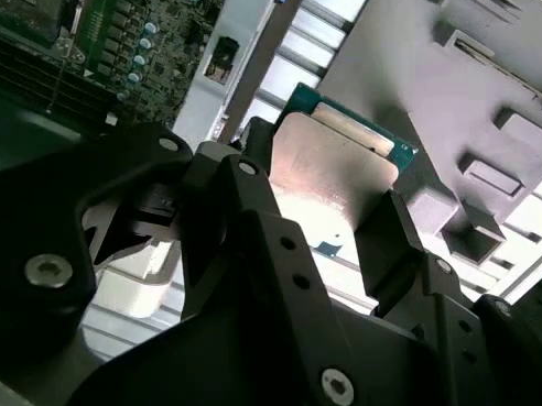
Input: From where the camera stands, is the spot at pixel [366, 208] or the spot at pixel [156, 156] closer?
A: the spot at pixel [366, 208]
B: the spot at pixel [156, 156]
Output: B: the spot at pixel [156, 156]
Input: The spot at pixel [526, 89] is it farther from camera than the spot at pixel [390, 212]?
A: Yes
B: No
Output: A: Yes
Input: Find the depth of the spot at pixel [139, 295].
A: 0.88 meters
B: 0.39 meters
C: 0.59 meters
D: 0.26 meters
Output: D: 0.26 meters
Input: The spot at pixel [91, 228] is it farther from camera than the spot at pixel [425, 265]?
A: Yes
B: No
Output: B: No
